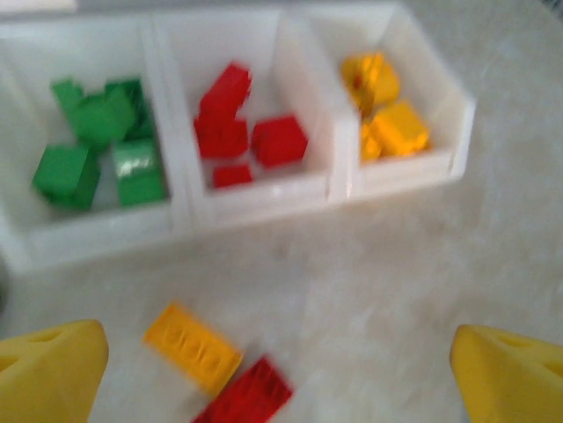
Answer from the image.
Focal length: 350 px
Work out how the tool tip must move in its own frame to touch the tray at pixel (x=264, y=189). The hand-frame displacement from the fingertips to the tray at pixel (x=264, y=189) is 1.1 cm to the left, 2.5 cm down and 17.1 cm forward.
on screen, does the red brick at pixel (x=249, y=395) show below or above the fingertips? The red brick at pixel (x=249, y=395) appears below the fingertips in the picture.
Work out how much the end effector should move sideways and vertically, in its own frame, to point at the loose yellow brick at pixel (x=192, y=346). Shift 5.8 cm to the left and 11.1 cm down.
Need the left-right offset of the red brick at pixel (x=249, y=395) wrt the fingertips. 1.8 cm to the left, roughly.
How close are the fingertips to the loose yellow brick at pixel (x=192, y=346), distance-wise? The gap is 16.1 cm.
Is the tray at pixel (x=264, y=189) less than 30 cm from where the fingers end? yep
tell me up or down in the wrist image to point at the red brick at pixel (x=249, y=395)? Down.
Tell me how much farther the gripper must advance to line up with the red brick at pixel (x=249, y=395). 7.5 cm in the pointing direction.
